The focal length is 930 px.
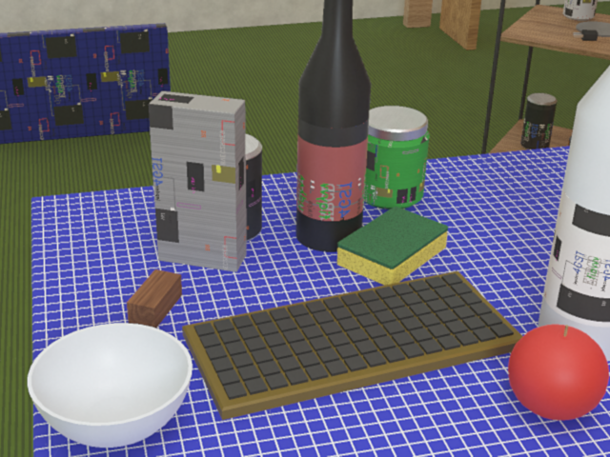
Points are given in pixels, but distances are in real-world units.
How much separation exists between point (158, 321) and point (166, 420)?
0.589 ft

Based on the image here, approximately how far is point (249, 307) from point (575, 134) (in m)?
0.36

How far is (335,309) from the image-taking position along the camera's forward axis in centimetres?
91.2

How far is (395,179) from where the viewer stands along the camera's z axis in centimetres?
110.3

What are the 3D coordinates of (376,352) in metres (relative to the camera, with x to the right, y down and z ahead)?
(0.065, 0.114, 0.854)

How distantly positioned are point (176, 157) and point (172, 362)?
0.774 ft

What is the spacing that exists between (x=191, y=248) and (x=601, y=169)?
43.1 cm

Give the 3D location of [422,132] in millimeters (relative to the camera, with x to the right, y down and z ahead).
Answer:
(138, -112, 1094)

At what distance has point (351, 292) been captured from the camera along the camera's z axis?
94.5cm

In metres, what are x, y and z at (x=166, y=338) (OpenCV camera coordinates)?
(-0.121, 0.096, 0.808)

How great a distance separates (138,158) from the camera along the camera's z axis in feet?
9.16

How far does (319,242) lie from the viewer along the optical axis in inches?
40.77

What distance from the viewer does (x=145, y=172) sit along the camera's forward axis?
8.890 ft

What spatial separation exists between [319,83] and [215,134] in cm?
12.0

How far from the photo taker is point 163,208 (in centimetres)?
98.1

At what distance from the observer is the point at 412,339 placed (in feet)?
2.87

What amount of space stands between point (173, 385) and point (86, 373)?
0.268 feet

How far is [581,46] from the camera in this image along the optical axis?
193.9cm
